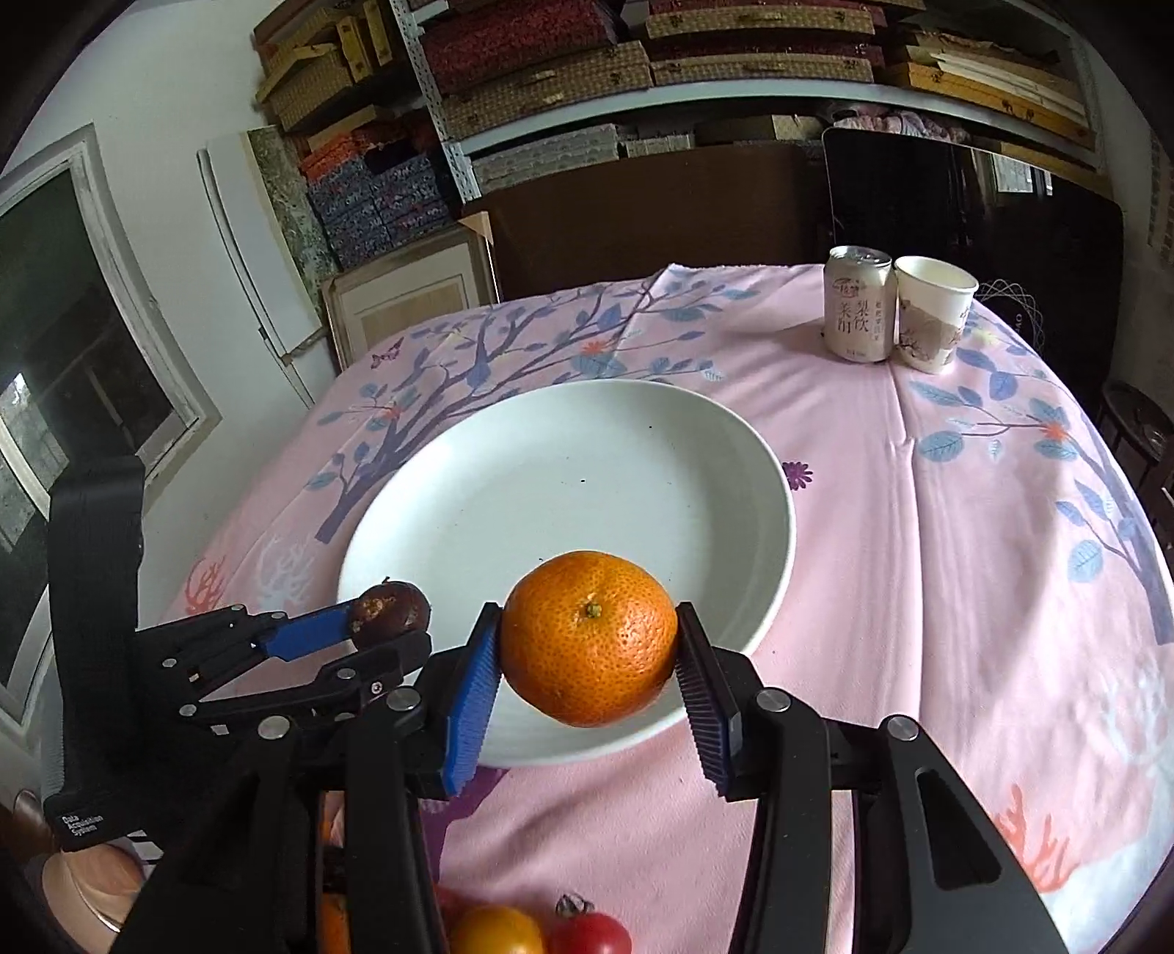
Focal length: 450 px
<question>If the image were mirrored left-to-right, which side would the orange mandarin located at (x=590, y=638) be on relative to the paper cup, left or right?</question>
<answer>right</answer>
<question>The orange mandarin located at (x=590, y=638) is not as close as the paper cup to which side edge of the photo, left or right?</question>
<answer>right</answer>
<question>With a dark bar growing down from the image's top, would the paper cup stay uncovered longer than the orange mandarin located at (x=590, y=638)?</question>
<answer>no</answer>
